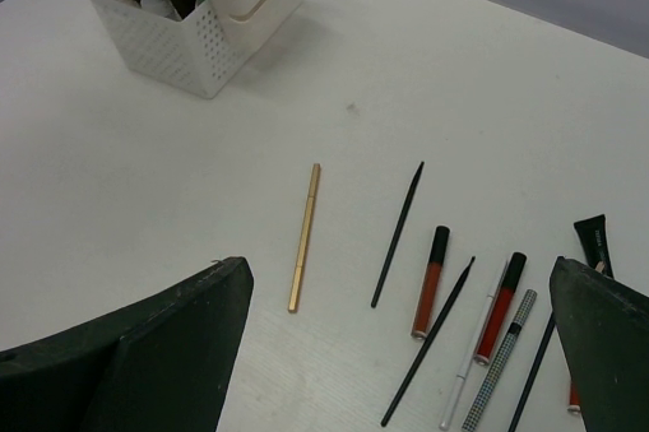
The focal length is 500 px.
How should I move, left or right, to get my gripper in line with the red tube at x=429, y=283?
Right, judging by the image.
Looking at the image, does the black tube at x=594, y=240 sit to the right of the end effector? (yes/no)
yes
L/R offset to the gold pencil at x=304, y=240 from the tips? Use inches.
Close to 3.3 inches to the left.
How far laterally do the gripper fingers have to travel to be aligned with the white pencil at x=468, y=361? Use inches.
It's 2.2 inches to the right.
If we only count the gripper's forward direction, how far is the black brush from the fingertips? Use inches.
7.7 inches in the pointing direction.
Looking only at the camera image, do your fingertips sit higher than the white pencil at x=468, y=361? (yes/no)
Yes.
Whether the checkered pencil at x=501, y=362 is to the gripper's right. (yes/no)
yes
